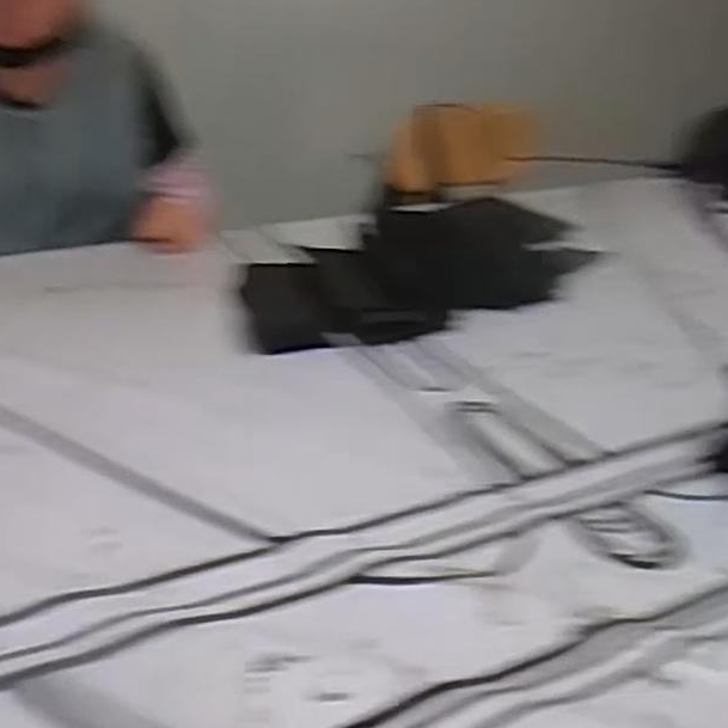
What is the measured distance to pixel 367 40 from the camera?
176.5cm

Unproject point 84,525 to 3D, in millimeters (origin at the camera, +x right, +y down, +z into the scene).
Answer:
(-186, 107, 621)

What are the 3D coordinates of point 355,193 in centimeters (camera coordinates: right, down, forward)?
(-1.7, -35.2, 190.9)

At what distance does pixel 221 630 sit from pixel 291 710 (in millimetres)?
72

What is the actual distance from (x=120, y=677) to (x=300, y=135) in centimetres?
152.8

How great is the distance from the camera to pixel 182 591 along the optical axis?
55.9cm

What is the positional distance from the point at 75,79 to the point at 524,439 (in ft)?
2.603

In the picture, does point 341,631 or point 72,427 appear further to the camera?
point 72,427

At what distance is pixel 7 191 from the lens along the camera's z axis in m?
1.175

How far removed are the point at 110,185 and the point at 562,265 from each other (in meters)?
0.602

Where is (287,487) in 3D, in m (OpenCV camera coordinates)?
(-0.055, 0.088, 0.665)

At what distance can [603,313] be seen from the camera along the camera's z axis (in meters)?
0.930

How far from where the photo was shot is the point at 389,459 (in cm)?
69.6

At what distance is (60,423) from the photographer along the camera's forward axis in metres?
0.731

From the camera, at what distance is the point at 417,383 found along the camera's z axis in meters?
0.816

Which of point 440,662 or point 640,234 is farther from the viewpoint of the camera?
point 640,234

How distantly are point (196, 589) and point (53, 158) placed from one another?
2.632ft

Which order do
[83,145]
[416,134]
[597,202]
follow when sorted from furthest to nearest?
[416,134] → [597,202] → [83,145]

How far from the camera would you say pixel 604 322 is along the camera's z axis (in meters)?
0.913

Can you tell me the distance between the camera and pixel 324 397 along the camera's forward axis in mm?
777

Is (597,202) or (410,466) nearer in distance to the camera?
(410,466)

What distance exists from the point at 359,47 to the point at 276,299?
1.016 m

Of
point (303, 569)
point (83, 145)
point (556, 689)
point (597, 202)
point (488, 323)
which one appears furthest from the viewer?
point (597, 202)
